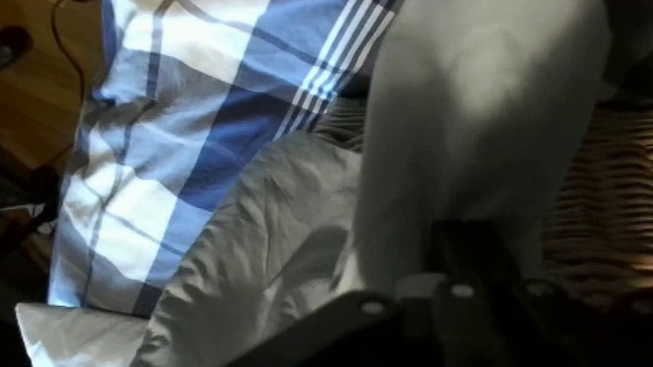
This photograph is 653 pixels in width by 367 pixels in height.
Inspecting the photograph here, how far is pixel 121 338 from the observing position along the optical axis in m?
0.794

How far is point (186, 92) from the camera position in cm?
61.2

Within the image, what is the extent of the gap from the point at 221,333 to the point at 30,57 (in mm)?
1352

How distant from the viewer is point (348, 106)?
22.94 inches

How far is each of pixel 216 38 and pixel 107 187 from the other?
0.255 m

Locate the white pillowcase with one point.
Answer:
(489, 50)

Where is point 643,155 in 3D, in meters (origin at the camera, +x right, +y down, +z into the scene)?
(0.248, -0.021, 0.495)

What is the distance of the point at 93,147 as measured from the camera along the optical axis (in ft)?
2.402

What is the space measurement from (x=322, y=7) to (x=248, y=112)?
140mm

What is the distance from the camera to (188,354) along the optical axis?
0.985ft

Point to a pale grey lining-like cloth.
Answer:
[255,240]

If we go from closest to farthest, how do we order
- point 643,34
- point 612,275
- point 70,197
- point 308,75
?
point 612,275 → point 643,34 → point 308,75 → point 70,197

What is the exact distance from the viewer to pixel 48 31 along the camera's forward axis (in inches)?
56.15

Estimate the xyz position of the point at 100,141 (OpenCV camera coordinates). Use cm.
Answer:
(-24.8, -4.5, 71.3)

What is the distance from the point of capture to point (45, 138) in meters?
1.602

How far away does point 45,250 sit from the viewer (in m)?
1.804

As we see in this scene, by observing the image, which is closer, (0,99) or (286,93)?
(286,93)

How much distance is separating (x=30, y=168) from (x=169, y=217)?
1122mm
